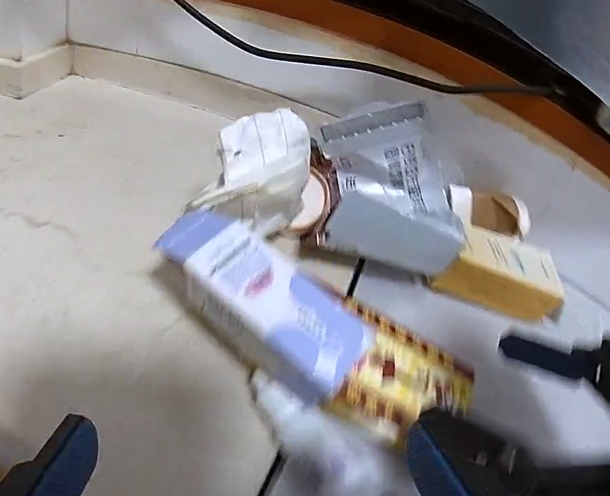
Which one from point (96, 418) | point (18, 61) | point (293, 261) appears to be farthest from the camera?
point (18, 61)

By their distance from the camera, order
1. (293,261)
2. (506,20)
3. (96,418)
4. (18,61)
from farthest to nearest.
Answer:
(18,61) → (293,261) → (506,20) → (96,418)

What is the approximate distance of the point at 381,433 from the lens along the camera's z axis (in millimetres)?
206

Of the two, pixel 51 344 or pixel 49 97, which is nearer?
pixel 51 344

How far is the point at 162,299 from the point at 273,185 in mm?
98

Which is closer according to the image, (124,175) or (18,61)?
(124,175)

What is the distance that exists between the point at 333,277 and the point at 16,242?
23.2 cm

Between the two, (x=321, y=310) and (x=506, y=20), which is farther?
(x=506, y=20)

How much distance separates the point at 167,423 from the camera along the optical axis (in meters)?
0.191

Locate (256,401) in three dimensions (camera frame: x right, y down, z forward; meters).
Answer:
(-0.025, 0.081, 0.210)

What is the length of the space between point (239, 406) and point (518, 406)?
20.0cm

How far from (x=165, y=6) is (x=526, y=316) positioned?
1.495 feet

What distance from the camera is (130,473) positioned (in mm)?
166

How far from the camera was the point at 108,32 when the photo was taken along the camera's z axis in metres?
0.407

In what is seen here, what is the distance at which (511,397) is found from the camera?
26.4 cm

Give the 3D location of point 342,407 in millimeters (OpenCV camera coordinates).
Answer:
(20, 81, 203)

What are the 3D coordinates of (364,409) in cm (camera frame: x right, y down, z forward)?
(3.2, 8.1, 20.1)

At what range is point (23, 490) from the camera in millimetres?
62

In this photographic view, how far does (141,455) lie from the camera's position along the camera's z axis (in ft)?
0.573

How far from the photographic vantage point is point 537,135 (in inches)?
13.14

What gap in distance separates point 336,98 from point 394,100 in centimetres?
5.6

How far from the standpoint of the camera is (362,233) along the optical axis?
273 mm

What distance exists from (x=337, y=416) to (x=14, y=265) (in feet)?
0.746
